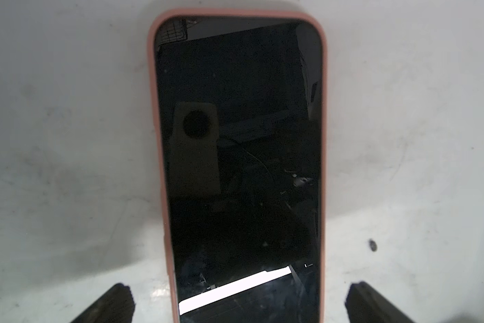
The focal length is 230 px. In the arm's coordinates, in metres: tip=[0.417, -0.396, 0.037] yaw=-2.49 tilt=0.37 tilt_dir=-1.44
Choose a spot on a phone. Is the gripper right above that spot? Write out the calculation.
Phone: pixel (237, 66)
Where the gripper would land: (234, 273)
Offset right in the image ≈ 0.002 m
Offset up in the image ≈ 0.085 m
Image right, in the arm's axes = (cos(yaw), sin(yaw)) = (cos(-2.49), sin(-2.49)) = (-0.795, -0.606)
Image up, in the arm's axes = (-sin(yaw), cos(yaw)) = (0.606, -0.795)
Move = offset right * image right + offset up * image up = 0.002 * (-0.795, -0.606) + 0.085 * (0.606, -0.795) = (0.050, -0.069) m
Goal = tip + move = (0.417, -0.396) + (0.050, -0.069) = (0.467, -0.465) m
Distance to move = sqrt(0.050^2 + (-0.069)^2) = 0.085 m
Lined up (within 0.02 m)? 0.085 >= 0.02, so no
